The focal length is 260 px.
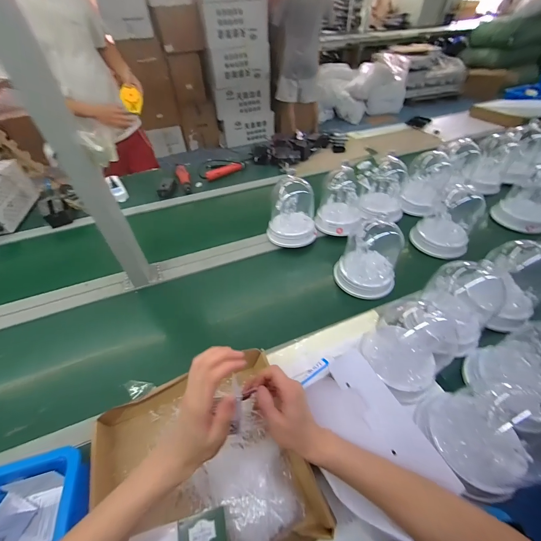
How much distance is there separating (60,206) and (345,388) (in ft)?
3.51

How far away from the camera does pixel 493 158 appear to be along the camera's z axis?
2.986ft

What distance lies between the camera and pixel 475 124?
153.2 cm

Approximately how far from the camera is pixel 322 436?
1.211ft

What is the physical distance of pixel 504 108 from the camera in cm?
138.9

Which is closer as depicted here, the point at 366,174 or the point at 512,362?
the point at 512,362

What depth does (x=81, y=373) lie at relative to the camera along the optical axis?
3.540 ft

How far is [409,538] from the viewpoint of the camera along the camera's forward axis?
1.042 ft

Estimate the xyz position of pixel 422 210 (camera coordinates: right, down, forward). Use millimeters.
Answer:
(470, -186, 811)

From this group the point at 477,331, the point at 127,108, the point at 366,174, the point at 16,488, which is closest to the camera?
the point at 16,488

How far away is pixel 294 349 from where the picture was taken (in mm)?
566

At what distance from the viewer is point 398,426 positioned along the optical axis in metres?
0.41

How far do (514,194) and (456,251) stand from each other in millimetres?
317

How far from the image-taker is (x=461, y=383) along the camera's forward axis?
517 mm

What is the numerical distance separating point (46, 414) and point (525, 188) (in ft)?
6.19

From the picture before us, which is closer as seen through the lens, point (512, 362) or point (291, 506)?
point (291, 506)

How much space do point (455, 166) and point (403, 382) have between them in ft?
2.69

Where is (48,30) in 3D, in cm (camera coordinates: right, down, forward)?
(-85.5, -92.5, 101.2)

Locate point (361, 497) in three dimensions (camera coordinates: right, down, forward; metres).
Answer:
(0.121, 0.301, 0.348)

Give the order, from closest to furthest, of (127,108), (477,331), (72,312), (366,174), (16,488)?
(16,488)
(477,331)
(366,174)
(72,312)
(127,108)

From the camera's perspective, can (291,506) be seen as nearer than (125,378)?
Yes

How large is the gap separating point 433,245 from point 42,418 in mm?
1562

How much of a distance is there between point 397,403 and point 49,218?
1.15m
